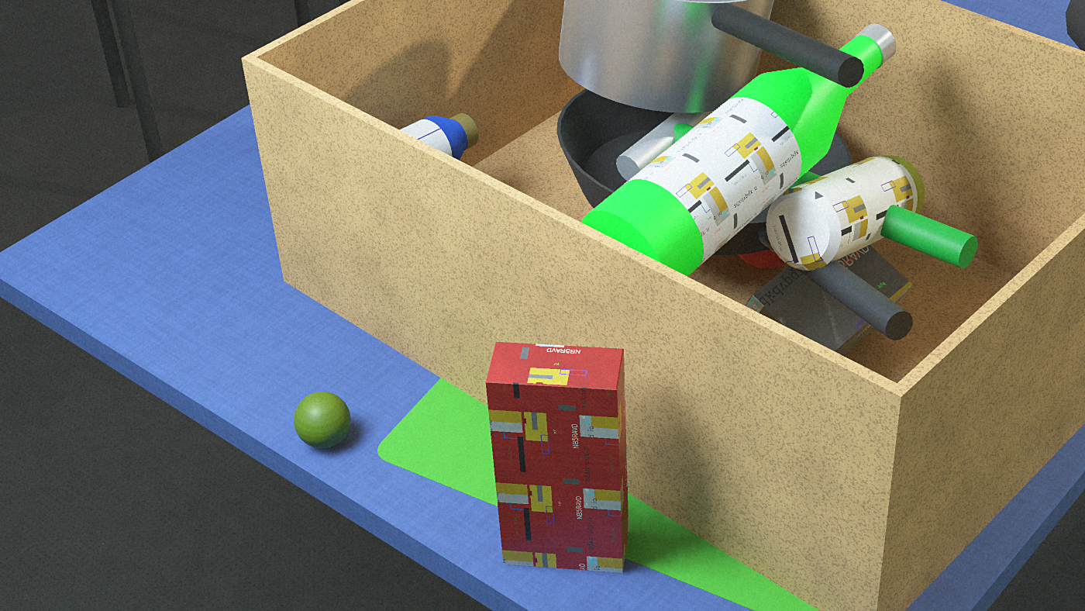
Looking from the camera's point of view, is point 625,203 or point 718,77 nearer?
point 625,203

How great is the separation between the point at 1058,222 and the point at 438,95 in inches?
20.96

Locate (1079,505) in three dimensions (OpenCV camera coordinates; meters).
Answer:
(0.748, 0.279, 2.339)

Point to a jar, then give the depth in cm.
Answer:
(841, 210), 118.3 cm

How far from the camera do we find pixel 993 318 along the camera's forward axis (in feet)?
3.343

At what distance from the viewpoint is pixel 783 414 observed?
41.14 inches

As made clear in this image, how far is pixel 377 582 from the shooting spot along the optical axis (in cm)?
229.6

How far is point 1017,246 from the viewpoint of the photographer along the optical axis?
4.478 feet

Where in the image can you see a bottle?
(733, 162)

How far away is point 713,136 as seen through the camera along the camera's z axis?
1152mm

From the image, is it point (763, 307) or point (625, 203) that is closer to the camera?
point (625, 203)

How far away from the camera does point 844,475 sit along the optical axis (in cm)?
103.3

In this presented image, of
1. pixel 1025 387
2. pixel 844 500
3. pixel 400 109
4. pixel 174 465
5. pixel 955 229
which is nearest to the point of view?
pixel 844 500

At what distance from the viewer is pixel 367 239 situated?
4.253ft

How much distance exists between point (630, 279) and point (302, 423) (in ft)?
0.995

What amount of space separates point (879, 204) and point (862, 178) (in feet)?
0.073

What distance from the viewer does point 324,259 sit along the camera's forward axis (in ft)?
4.468

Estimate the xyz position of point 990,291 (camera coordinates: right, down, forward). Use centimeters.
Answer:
(36.5, -1.1, 136.8)

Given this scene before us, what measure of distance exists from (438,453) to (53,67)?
241.1 centimetres
